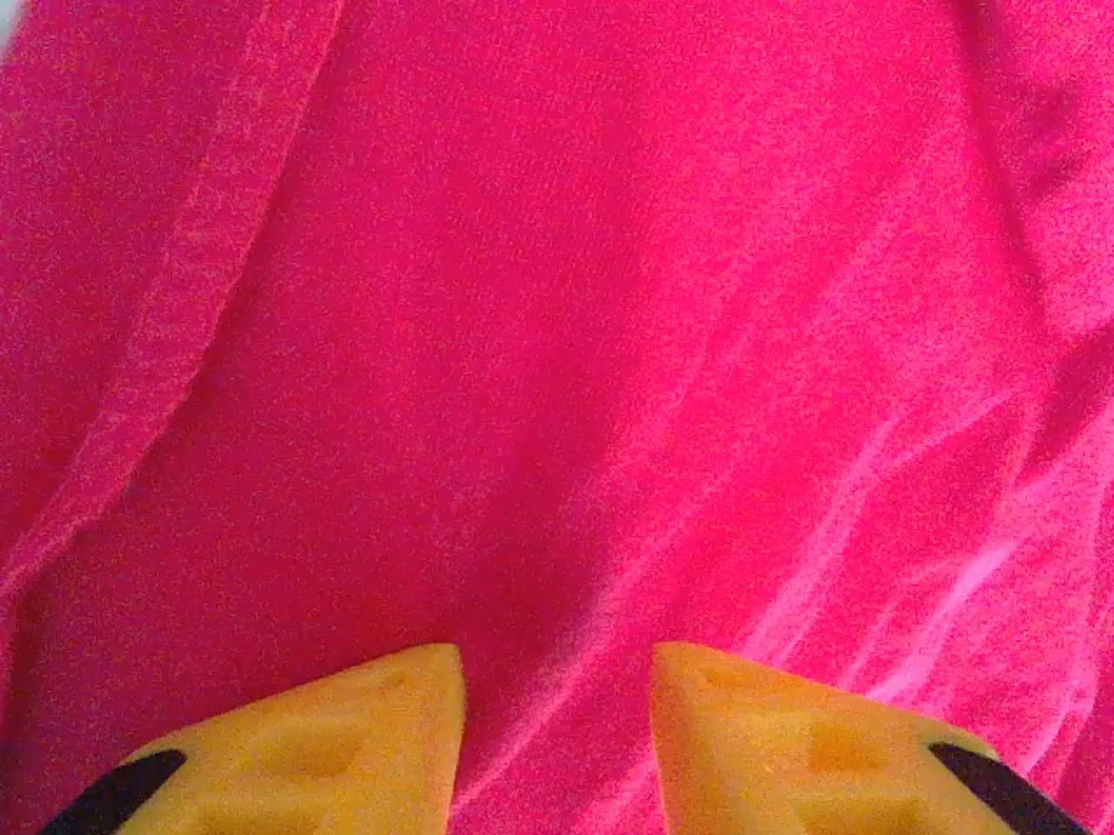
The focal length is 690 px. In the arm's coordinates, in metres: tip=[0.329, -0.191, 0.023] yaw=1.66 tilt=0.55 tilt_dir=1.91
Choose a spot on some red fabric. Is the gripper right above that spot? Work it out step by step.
Red fabric: at (554, 338)
Where the gripper would land: (552, 678)
Gap right in the picture ~ 0.003 m
Gap up in the picture ~ 0.046 m
Picture right, in the arm's axes = (cos(yaw), sin(yaw)) = (cos(1.66), sin(1.66)) = (-0.089, 0.996)
Picture up, in the arm's axes = (-sin(yaw), cos(yaw)) = (-0.996, -0.089)
Move = gap right * picture right + gap up * picture up = 0.003 * (-0.089, 0.996) + 0.046 * (-0.996, -0.089) = (-0.046, -0.001) m
Goal = tip + move = (0.329, -0.191) + (-0.046, -0.001) = (0.283, -0.192) m
Distance to move = sqrt((-0.046)**2 + (-0.001)**2) = 0.046 m
Lined up (within 0.02 m)? 0.046 >= 0.02, so no
